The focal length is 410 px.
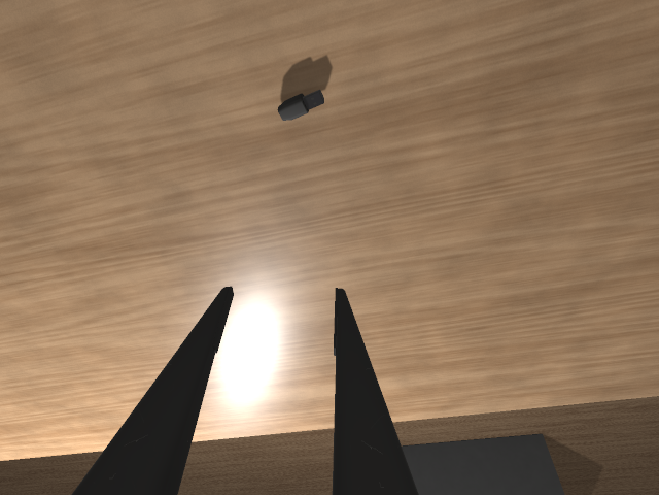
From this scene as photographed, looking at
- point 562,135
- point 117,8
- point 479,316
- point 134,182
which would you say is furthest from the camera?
point 479,316

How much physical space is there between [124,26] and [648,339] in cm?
54.4

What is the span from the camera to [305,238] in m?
0.349

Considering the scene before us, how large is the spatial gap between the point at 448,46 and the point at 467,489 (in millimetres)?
2351

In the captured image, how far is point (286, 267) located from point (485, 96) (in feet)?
0.693

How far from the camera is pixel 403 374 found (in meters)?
0.484

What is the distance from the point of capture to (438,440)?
225.9 cm

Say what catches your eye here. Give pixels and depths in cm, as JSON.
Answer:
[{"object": "plug", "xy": [300, 105], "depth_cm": 26.1}]

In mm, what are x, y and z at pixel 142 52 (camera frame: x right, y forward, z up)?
(-116, 253, 121)

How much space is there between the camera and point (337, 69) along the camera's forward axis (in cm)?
25.7

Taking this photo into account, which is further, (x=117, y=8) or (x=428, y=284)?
(x=428, y=284)

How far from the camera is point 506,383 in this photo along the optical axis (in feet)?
1.608

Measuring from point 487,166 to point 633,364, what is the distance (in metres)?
0.336

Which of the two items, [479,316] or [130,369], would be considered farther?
[130,369]

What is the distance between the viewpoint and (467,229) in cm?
33.8

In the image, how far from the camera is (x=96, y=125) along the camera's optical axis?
0.285 metres

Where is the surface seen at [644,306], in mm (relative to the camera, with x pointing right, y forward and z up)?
(305, 395, -57)

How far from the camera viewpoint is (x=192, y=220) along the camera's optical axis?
13.32 inches
